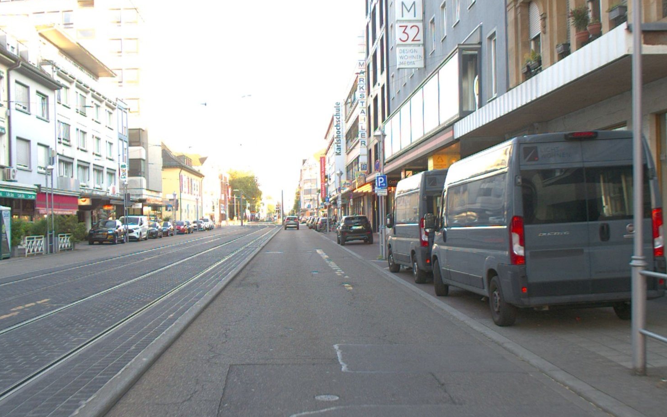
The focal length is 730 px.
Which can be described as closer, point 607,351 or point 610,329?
point 607,351

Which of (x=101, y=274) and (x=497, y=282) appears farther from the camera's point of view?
(x=101, y=274)

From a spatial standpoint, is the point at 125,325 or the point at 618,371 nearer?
the point at 618,371

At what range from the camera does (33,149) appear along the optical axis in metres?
46.1

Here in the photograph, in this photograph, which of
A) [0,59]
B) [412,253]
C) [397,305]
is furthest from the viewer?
[0,59]

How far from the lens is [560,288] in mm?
9458

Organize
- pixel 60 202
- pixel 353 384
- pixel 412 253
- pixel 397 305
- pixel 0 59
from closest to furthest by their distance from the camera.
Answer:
1. pixel 353 384
2. pixel 397 305
3. pixel 412 253
4. pixel 0 59
5. pixel 60 202

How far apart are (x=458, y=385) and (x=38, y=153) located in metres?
45.2

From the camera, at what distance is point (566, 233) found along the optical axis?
946 cm

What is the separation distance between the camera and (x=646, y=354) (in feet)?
22.9

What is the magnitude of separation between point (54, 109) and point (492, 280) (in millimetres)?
45758

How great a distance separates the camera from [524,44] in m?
21.4

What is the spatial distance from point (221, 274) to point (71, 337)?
9662 mm

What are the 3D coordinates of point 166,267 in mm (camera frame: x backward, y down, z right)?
(-21752, 1676, -4965)

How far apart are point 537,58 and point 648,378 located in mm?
14336

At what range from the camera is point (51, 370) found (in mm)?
6959

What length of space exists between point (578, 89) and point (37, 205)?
40060mm

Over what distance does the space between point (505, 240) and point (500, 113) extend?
26.7 ft

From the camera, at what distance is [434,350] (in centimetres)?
845

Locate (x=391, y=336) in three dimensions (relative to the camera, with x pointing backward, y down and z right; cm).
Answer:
(-943, 157, 75)

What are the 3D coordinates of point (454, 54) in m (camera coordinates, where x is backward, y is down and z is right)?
(-26.19, -5.19, 4.28)

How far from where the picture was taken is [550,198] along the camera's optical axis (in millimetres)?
13144

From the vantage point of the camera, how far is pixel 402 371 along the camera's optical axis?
739 cm
